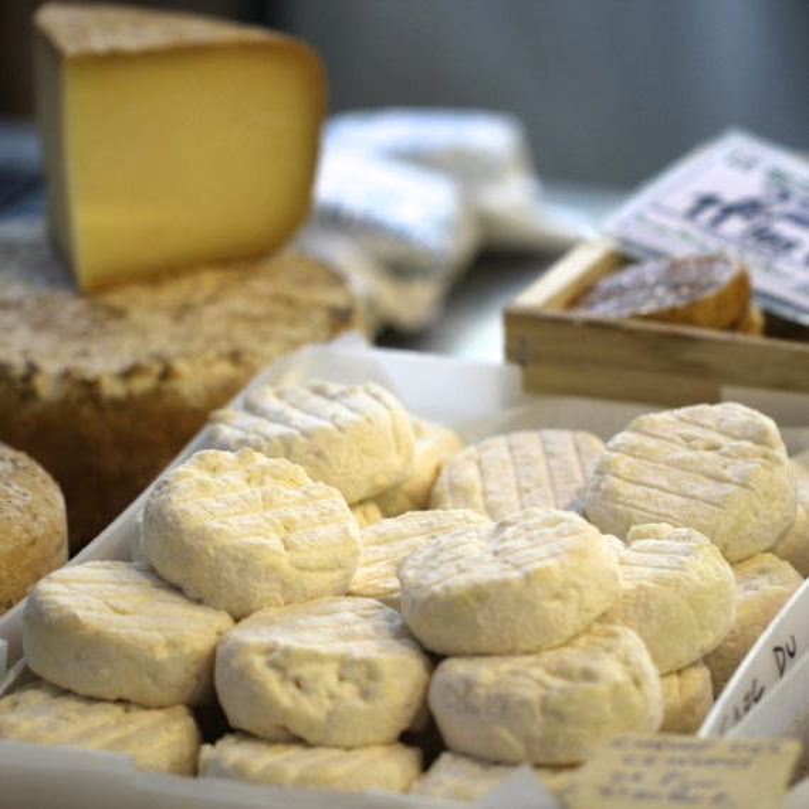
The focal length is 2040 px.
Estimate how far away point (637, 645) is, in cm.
57.9
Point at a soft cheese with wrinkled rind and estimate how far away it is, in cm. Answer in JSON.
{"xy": [548, 699], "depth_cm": 55.9}
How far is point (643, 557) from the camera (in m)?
0.62
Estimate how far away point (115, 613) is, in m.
0.60
